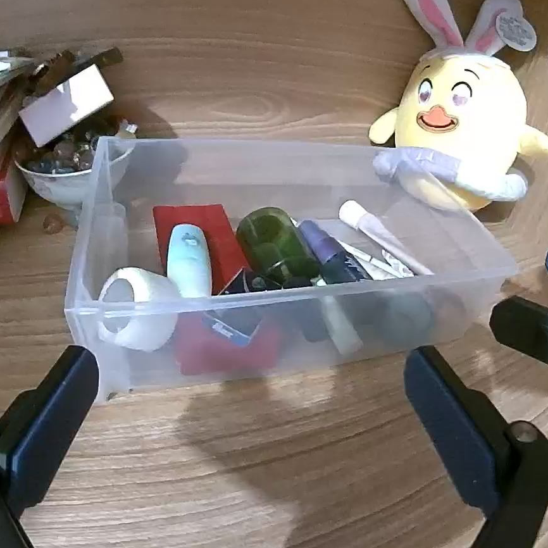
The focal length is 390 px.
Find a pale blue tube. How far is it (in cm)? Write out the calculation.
Position in the image: (190, 262)
Opposite edges: (166, 262), (210, 259)
Span in pixels = √((210 − 166)² + (262 − 259)²) = 44 px
Real span ≈ 2.5 cm
Depth = focal length × real span ÷ span in pixels = 390 × 2.5 ÷ 44 = 22.2 cm
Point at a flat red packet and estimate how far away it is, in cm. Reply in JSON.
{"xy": [217, 238], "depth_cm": 26.4}
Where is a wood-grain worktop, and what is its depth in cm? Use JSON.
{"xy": [225, 496], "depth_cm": 15.8}
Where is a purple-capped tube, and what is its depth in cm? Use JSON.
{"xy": [330, 254], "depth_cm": 25.6}
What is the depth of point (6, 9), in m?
0.249
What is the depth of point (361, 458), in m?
0.180
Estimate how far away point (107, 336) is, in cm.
15.5
